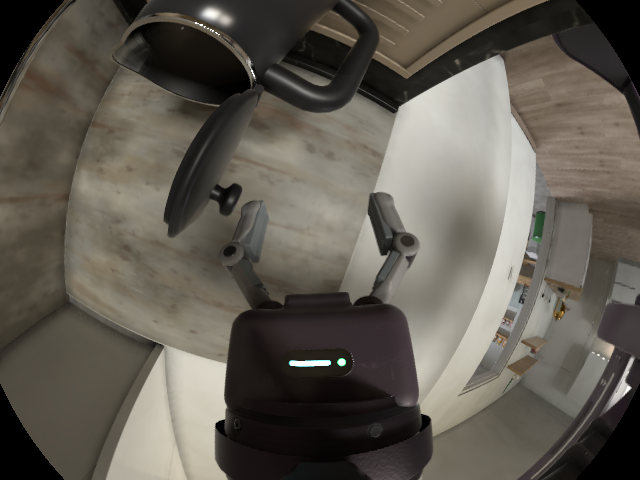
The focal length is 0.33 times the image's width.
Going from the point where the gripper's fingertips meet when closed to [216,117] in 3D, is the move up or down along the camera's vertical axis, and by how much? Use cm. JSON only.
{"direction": "up", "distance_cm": 3.9}

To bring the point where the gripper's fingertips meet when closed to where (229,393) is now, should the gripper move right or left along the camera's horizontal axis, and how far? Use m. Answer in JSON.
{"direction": "left", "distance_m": 0.023}

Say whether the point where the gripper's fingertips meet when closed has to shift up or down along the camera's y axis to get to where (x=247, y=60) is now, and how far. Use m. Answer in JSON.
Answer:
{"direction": "up", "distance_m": 0.086}

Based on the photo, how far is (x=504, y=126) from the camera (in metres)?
0.481

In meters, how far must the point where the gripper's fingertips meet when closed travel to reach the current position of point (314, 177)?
0.228

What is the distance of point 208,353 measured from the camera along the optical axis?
32.5cm

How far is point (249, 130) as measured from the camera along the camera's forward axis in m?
0.290

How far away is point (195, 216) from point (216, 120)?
0.206 ft

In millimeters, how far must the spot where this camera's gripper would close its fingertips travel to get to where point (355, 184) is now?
252

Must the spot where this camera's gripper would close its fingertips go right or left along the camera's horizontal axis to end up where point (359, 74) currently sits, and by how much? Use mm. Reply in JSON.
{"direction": "right", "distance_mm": 35}

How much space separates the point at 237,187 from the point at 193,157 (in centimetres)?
5.6

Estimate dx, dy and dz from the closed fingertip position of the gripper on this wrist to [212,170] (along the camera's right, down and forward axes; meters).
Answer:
(-0.051, -0.017, -0.029)

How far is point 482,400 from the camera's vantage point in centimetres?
134.1

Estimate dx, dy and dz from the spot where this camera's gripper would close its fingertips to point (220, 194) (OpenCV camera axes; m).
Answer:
(-0.063, -0.013, 0.006)

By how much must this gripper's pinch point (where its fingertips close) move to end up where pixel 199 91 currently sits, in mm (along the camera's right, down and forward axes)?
(-115, -127, 27)

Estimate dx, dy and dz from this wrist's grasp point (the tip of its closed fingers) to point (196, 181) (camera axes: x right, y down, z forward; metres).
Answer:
(-0.051, -0.008, -0.041)

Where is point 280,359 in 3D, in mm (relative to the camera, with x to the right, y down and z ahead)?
(-11, 32, 50)

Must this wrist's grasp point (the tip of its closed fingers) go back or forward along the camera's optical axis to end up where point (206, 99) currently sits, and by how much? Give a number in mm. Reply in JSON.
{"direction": "forward", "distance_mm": 30}

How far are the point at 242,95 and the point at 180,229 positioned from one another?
2.88 inches

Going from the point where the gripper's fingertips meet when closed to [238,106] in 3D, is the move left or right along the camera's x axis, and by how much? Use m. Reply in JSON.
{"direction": "left", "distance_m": 0.036}
